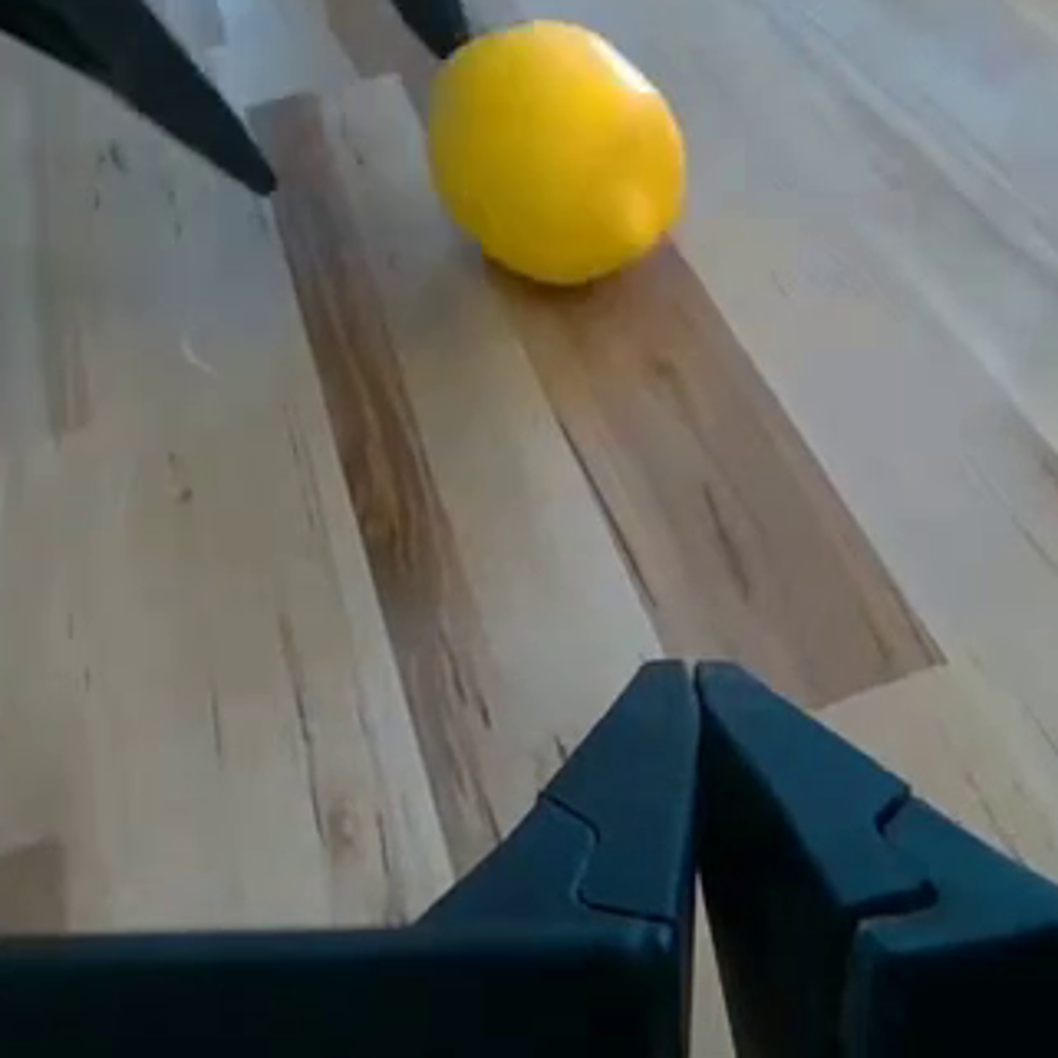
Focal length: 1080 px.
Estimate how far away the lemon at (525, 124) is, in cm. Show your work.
Actual span ~ 5.9 cm
Edges: (454, 53), (649, 249)
Apparent span = sqrt((649 - 454)**2 + (249 - 53)**2) = 276 px
Distance = focal length * actual span / apparent span = 1080 * 5.9 / 276 = 23.1 cm
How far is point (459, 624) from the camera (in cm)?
19.2
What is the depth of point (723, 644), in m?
0.186
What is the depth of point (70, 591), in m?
0.200
